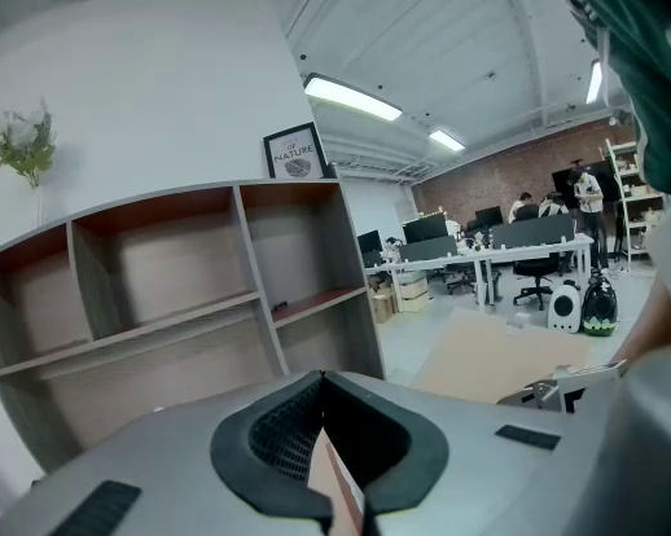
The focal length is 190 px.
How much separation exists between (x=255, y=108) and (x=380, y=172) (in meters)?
4.29

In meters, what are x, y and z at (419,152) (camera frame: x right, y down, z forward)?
(1.849, -2.549, 3.845)

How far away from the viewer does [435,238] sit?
2.35 meters

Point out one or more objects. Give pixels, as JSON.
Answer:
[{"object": "folder", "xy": [341, 506]}]

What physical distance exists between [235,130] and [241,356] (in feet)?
2.03

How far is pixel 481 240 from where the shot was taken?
7.251 feet

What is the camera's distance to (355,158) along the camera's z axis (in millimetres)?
3660

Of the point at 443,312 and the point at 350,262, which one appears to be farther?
the point at 443,312

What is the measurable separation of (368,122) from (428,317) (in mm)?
2963

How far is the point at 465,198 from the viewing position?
14.311ft

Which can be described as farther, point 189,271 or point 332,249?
point 332,249

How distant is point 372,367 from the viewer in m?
0.54

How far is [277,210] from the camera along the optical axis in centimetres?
51.1

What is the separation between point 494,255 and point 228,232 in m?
2.34

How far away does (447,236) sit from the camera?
2.22 meters

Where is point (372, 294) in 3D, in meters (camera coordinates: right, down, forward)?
(0.598, 0.426, 3.116)

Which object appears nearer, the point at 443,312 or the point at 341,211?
the point at 341,211

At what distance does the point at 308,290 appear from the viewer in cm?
54.8
